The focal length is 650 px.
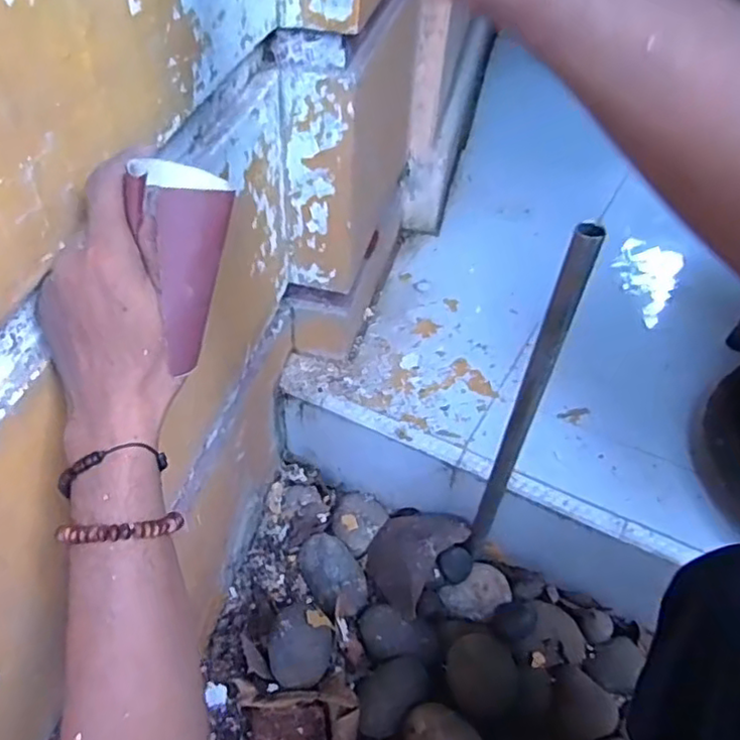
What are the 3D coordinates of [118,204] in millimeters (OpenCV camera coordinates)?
(-136, -89, 344)

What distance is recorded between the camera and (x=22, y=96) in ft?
1.036

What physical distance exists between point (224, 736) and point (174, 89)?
0.690 meters

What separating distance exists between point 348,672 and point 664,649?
407 mm

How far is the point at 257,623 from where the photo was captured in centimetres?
79.6

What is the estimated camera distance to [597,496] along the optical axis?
2.553 ft

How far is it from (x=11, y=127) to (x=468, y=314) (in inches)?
29.41

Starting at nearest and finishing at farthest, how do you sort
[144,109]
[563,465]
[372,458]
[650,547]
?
[144,109] → [650,547] → [563,465] → [372,458]

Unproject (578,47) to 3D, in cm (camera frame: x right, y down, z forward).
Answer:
(8.5, -13.3, 29.2)

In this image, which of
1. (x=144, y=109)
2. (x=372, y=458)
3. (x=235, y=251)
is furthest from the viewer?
(x=372, y=458)

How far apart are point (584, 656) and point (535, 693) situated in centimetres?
9.0

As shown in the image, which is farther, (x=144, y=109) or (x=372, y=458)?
(x=372, y=458)

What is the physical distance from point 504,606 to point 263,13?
0.725 metres

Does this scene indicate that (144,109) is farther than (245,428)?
No

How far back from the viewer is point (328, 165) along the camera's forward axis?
71.1 cm

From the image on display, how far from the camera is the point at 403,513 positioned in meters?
0.922

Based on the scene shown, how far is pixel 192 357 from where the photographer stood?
0.367 metres

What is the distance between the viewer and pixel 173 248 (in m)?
0.338

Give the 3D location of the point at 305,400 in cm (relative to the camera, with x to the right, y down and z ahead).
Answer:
(-8.9, 4.3, 87.7)

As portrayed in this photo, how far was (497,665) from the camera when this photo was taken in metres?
0.742

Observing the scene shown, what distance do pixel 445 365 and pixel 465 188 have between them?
0.458 meters

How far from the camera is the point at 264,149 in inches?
25.91
